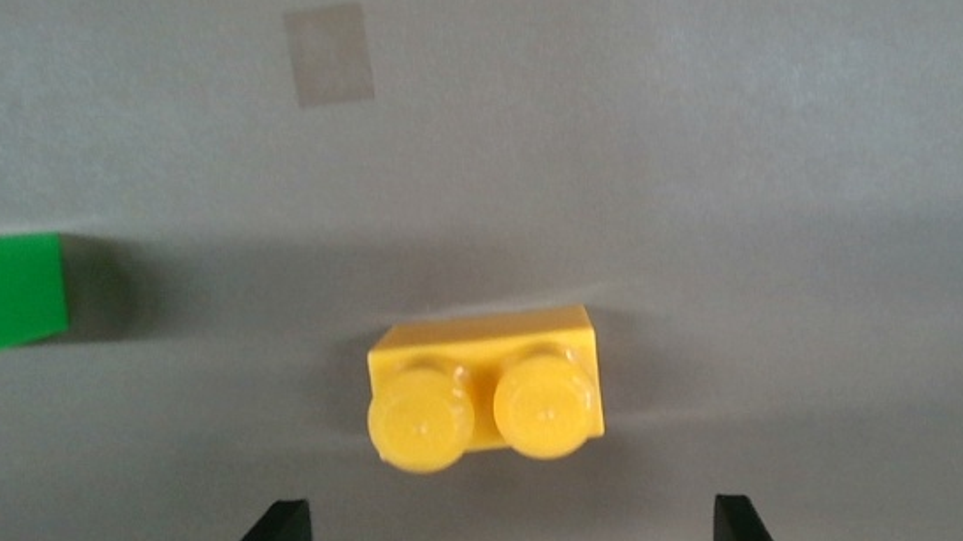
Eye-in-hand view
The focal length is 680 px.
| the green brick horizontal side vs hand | Left. |
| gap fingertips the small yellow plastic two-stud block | 3.2 centimetres. |
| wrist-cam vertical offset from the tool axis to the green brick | Up by 5.0 centimetres. |
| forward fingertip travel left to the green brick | 3.6 centimetres. |
